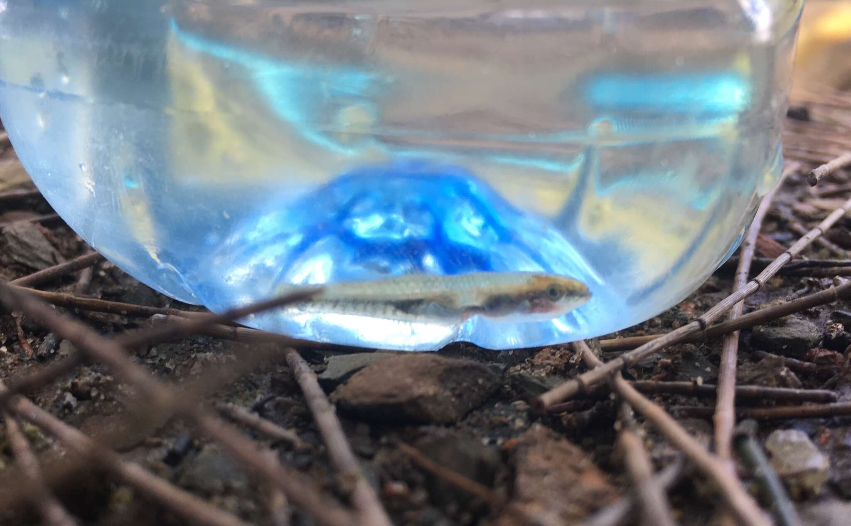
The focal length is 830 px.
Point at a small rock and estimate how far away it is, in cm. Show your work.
Position in the image: (417, 390)
Edge pixels: (332, 395), (497, 383)
Apparent size = sqrt((497 - 332)^2 + (395 - 383)^2) = 165 px
True size ≈ 1.6 cm
Distance from the camera = focal length * true size / apparent size = 830 * 1.6 / 165 = 8.0 cm
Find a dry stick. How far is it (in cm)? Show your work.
Position in the image: (732, 339)
Edge pixels: (719, 456), (783, 170)
Apparent size = sqrt((783 - 719)^2 + (456 - 170)^2) = 293 px
True size ≈ 2.9 cm
Distance from the camera = focal length * true size / apparent size = 830 * 2.9 / 293 = 8.2 cm
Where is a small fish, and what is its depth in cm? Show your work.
Position in the image: (452, 298)
Edge pixels: (281, 293), (590, 295)
Apparent size = sqrt((590 - 281)^2 + (295 - 293)^2) = 309 px
True size ≈ 3.0 cm
Distance from the camera = focal length * true size / apparent size = 830 * 3.0 / 309 = 8.1 cm
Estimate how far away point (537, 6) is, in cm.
7.8
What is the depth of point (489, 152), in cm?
8.1
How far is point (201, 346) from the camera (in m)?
0.095
